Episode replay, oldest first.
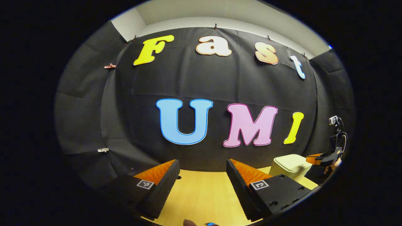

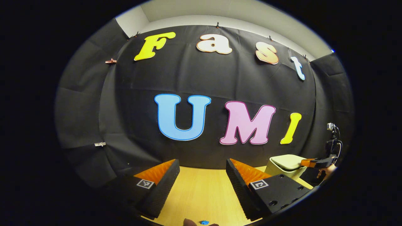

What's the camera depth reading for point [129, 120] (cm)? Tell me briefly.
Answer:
It's 55.5 cm away.
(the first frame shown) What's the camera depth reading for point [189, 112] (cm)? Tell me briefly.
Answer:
Looks like 56.2 cm.
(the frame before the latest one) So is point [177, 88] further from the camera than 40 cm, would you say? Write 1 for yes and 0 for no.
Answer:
1
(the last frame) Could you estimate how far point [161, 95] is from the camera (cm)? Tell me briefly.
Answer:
53.8 cm, roughly.
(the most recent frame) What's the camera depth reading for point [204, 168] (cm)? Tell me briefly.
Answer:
67.2 cm from the camera.
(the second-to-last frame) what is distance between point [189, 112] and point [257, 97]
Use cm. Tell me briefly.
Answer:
About 41.7 cm, straight-line.
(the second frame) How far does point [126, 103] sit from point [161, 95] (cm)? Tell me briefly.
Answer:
27.3 cm
